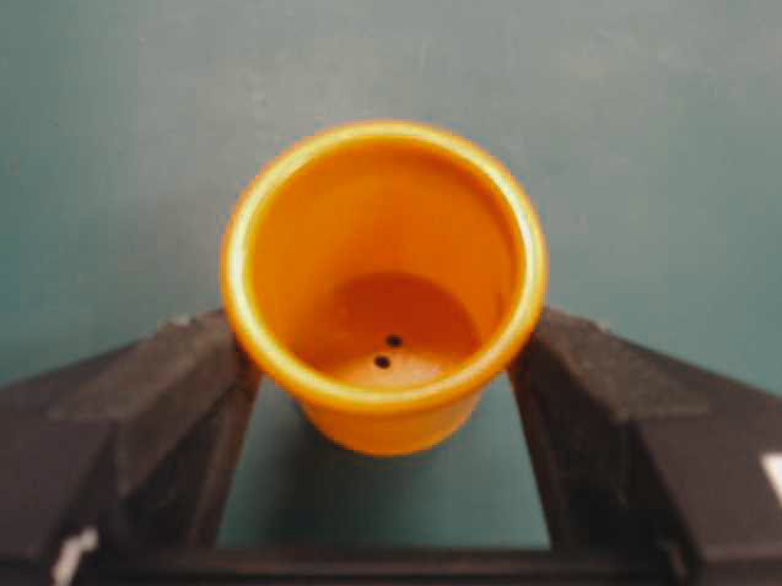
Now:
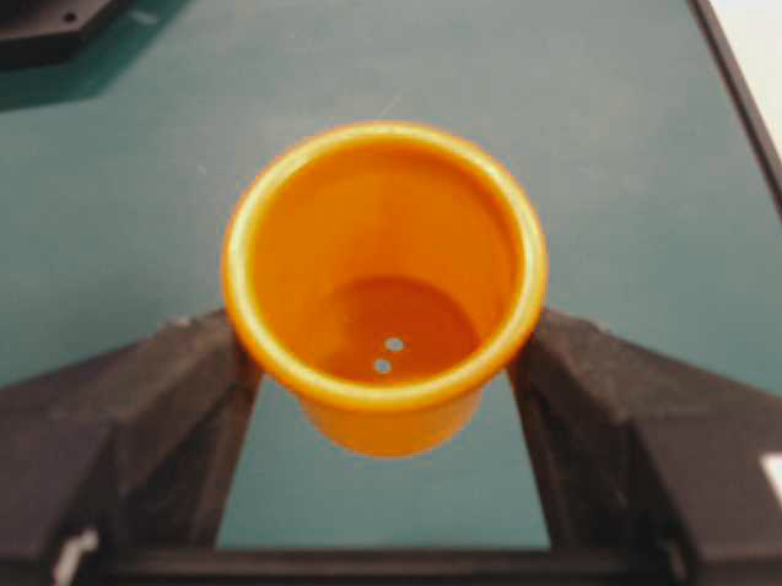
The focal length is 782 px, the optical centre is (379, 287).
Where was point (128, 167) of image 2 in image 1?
out of view
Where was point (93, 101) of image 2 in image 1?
out of view
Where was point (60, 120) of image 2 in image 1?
out of view
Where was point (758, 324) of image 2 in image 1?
out of view
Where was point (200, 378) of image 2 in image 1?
on the gripper
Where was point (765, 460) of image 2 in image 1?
on the gripper
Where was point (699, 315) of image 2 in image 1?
[746, 231]
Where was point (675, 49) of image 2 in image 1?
out of view
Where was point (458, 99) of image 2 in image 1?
out of view
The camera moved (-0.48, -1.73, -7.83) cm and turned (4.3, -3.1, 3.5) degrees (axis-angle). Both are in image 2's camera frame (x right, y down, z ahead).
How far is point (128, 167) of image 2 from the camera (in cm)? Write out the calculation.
Match in image 1: out of view, so can't triangulate
Depth ≈ 32.2 cm
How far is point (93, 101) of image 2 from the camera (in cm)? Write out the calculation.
Match in image 1: out of view, so can't triangulate
Depth ≈ 33.5 cm
